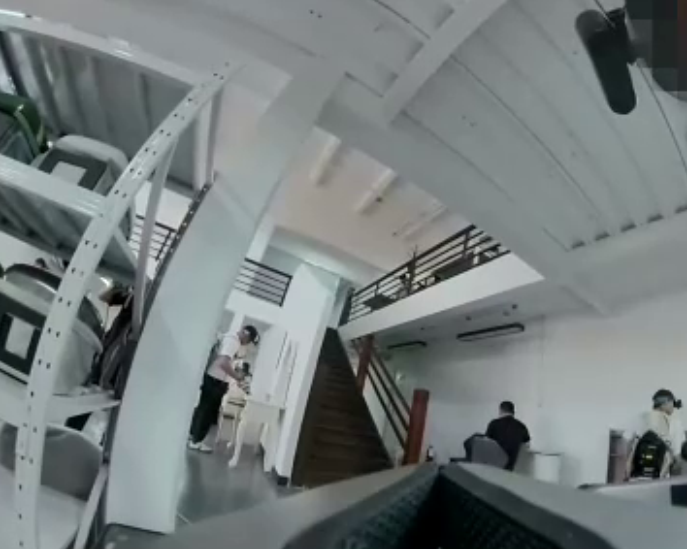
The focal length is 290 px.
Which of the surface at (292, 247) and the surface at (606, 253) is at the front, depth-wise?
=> surface at (606, 253)
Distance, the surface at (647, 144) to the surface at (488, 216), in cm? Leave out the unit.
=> 107
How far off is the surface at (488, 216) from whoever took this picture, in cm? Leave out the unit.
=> 175
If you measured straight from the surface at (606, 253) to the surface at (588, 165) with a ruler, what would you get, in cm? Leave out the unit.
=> 87
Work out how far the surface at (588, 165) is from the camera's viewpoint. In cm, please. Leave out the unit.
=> 134
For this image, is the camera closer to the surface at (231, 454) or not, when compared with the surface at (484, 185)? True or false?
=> false
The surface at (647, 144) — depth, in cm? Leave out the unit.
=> 103
